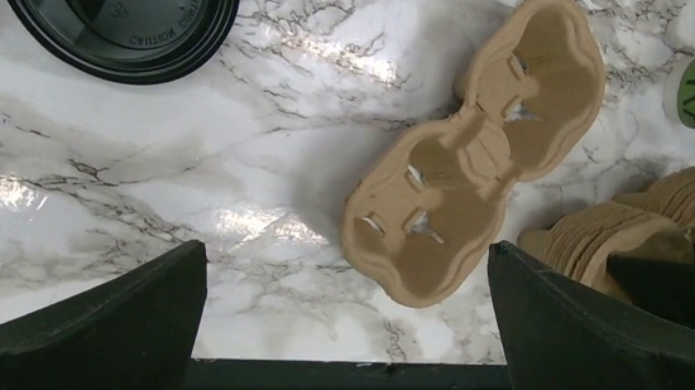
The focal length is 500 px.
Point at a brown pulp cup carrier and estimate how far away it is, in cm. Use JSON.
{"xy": [422, 217], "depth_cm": 34.7}
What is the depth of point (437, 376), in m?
0.399
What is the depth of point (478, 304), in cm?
39.4
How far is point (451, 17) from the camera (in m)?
0.319
